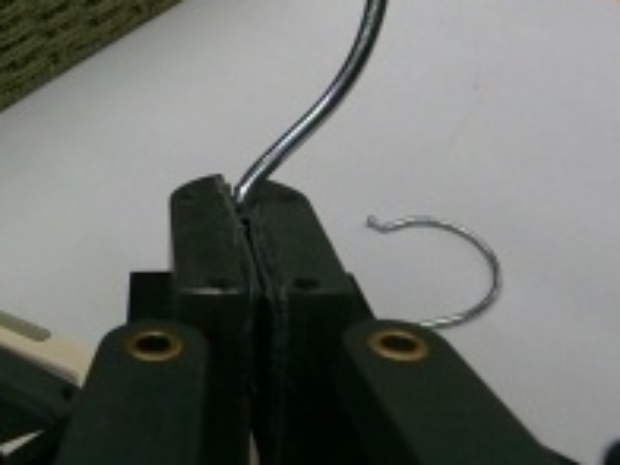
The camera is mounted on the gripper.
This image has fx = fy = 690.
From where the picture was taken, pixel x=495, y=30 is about 35 centimetres away.
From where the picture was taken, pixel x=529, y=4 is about 37 centimetres away.
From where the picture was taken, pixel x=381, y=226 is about 27 centimetres away.
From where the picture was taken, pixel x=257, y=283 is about 9 centimetres away.
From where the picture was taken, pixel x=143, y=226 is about 27 centimetres away.
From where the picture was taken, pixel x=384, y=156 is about 30 centimetres away.
